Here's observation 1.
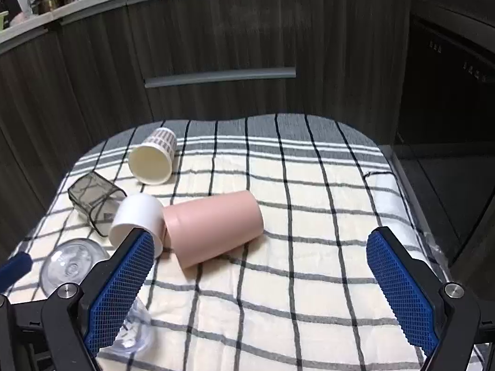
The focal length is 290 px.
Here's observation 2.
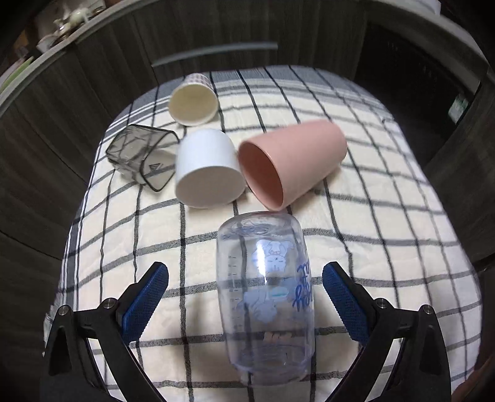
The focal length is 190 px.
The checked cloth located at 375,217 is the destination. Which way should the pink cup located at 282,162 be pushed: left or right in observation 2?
Right
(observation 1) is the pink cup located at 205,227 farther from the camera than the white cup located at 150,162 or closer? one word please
Closer
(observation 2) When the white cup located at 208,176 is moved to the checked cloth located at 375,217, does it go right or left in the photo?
Right
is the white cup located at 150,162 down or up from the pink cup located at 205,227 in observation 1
Up
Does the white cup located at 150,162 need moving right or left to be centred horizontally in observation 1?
Right
